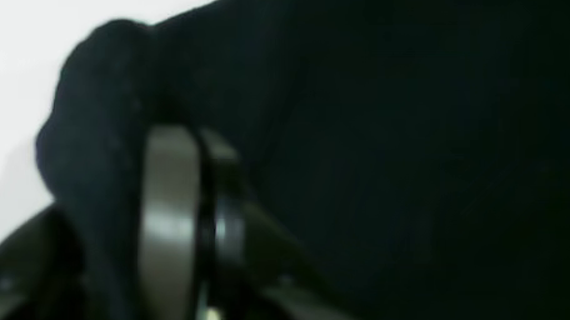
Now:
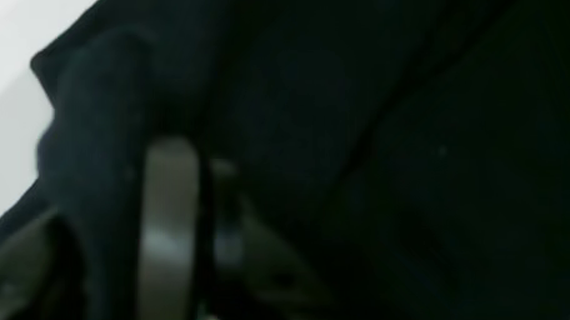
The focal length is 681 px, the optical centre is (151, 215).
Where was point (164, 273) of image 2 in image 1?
moved
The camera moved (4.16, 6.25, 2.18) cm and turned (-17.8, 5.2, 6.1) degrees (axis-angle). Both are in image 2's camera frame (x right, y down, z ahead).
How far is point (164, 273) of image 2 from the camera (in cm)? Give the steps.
In image 1: it moved, so can't triangulate
Estimated depth ≈ 9.7 cm
